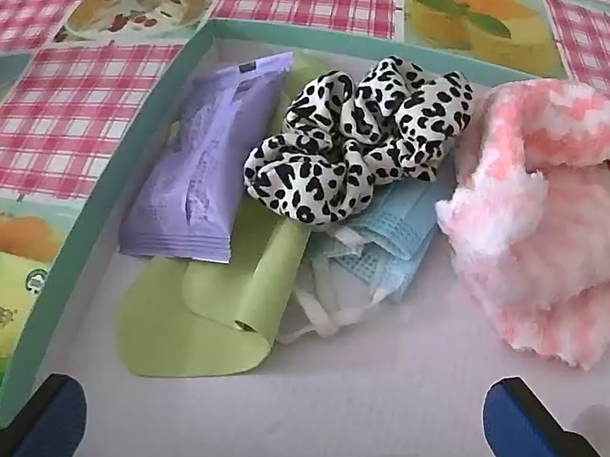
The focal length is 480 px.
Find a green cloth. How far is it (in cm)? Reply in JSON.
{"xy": [210, 312], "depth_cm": 18.5}
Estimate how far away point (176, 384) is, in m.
0.174
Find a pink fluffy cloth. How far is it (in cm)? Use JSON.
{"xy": [544, 251], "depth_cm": 14.9}
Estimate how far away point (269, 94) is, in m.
0.202
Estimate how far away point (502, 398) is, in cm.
9.5
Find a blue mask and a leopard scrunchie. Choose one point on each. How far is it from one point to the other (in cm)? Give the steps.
Blue mask: at (381, 242), depth ≈ 18.3 cm
Leopard scrunchie: at (357, 141), depth ≈ 18.3 cm
Difference in the image plane ≈ 4.0 cm
Depth difference = 18.3 - 18.3 = 0.0 cm
Straight-line distance = sqrt(difference in the image plane^2 + depth difference^2) = sqrt(4.0^2 + 0.0^2) = 4.0 cm
